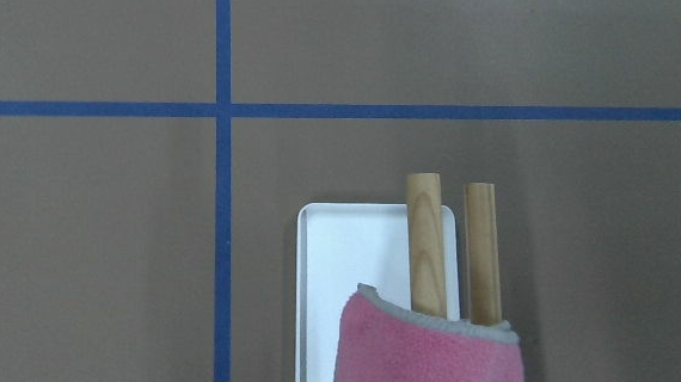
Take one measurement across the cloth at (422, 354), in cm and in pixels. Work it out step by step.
Real size ≈ 7.3 cm
Endpoints: (337, 354), (520, 354)
Size in the image = 520 − 337 = 183 px
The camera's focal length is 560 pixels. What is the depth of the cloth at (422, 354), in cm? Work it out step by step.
Distance = focal length × real size ÷ size in the image = 560 × 7.3 ÷ 183 = 22.3 cm
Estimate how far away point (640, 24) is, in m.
0.450
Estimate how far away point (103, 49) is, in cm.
36.1
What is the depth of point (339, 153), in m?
0.378
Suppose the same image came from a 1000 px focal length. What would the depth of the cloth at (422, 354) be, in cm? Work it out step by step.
Distance = focal length × real size ÷ size in the image = 1000 × 7.3 ÷ 183 = 39.9 cm
